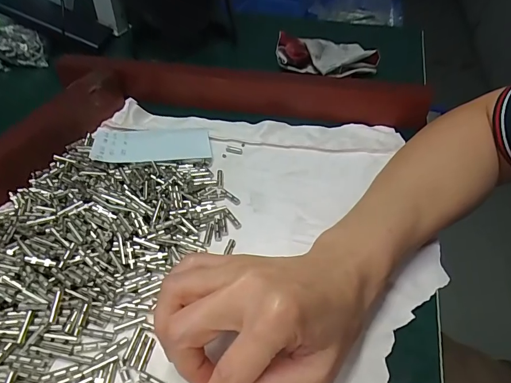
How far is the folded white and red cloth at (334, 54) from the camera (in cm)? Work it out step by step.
Edge pixels: (275, 49), (378, 65)
True span ≈ 13.0 cm
Apparent span = √((378 - 275)² + (65 - 49)²) = 104 px
Focal length ≈ 370 px
Depth = focal length × true span / apparent span = 370 × 13.0 / 104 = 46.2 cm
